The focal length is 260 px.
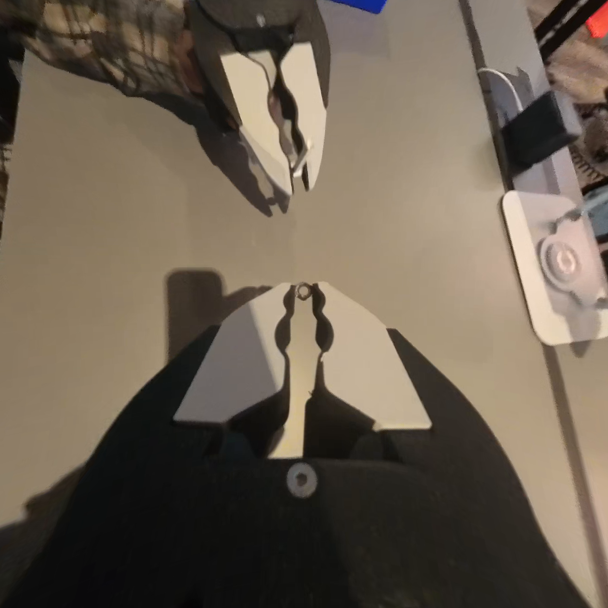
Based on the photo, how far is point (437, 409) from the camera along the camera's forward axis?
6.7 centimetres

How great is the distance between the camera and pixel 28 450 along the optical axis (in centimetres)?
18.7

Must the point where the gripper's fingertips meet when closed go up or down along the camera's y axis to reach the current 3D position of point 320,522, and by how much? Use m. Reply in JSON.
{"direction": "down", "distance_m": 0.047}

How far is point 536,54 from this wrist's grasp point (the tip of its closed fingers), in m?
0.721

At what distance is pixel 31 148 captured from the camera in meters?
0.225

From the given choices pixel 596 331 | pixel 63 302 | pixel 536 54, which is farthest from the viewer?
pixel 536 54

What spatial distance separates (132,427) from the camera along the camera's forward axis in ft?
0.201

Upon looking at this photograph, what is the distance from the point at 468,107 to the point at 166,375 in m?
0.549

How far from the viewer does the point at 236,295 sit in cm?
24.9

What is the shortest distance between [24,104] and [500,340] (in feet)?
1.838

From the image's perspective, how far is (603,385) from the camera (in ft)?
1.189

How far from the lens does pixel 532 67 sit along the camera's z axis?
1.540 ft

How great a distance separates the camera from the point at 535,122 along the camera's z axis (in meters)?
0.378

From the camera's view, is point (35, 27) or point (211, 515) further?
point (35, 27)

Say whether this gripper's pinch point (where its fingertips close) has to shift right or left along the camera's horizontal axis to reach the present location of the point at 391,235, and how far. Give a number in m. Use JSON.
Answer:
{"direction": "right", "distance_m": 0.107}

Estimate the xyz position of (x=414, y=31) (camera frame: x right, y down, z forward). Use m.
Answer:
(0.172, -0.426, 0.398)

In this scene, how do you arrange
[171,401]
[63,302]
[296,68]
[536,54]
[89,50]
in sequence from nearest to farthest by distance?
[171,401] → [296,68] → [63,302] → [89,50] → [536,54]

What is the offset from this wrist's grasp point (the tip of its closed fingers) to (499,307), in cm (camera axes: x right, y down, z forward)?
(25.8, 1.4, 19.3)

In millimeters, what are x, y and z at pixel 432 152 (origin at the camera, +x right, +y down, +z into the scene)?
(181, -213, 358)

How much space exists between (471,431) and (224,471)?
58mm

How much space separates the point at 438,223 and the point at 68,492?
1.485 feet

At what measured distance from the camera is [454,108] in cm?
38.8

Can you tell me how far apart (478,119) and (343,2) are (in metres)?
0.262

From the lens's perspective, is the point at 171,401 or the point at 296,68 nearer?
the point at 171,401

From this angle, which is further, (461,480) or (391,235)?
(391,235)

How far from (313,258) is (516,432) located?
322mm

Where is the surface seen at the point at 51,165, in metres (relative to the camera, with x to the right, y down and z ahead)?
(-0.224, -0.123, 0.226)
